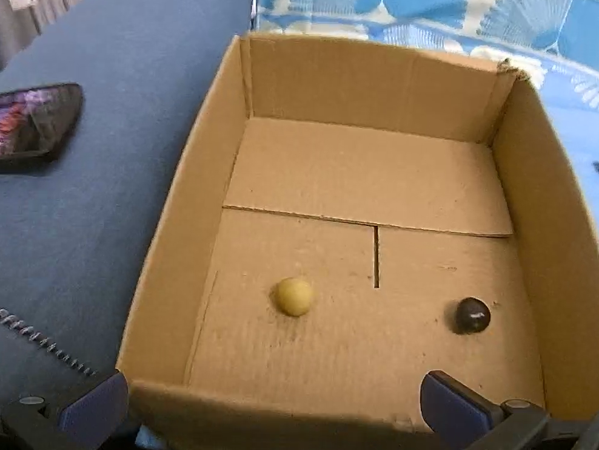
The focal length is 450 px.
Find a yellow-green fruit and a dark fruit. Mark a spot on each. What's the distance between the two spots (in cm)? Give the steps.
Yellow-green fruit: pixel (294, 293), depth ≈ 32.1 cm
Dark fruit: pixel (473, 315), depth ≈ 30.6 cm
Difference across the image ≈ 13.1 cm
Depth difference = 32.1 - 30.6 = 1.5 cm
Straight-line distance = sqrt(difference across the image^2 + depth difference^2) = sqrt(13.1^2 + 1.5^2) = 13.2 cm
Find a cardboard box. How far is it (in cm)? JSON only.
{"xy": [405, 181], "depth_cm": 41.0}
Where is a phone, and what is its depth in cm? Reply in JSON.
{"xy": [5, 132], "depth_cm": 24.3}
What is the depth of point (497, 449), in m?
0.07
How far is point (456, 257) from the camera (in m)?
0.36
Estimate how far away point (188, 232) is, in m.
0.30
